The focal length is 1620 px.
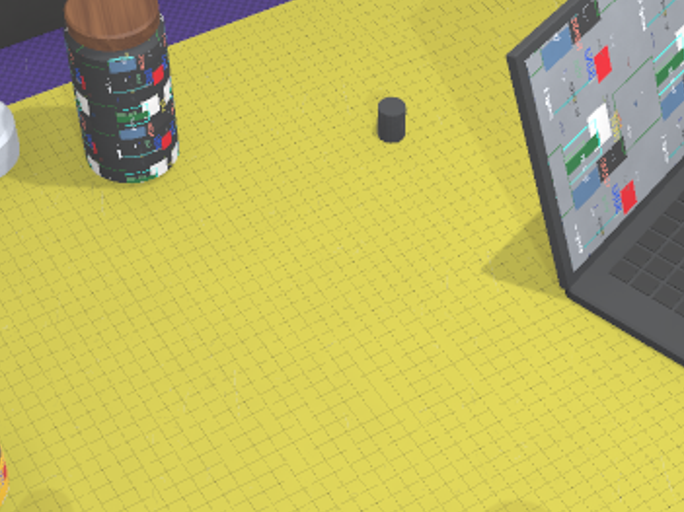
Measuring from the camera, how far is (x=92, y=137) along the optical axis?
3.960ft

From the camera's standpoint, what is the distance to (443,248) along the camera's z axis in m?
1.197

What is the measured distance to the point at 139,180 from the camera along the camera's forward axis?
1.231 meters

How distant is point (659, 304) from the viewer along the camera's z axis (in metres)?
1.145

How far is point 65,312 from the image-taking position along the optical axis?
1161 millimetres

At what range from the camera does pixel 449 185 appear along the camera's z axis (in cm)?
123.8

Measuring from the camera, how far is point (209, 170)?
1250 mm

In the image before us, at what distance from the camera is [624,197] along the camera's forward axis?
1180mm

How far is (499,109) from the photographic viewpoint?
129.2 centimetres
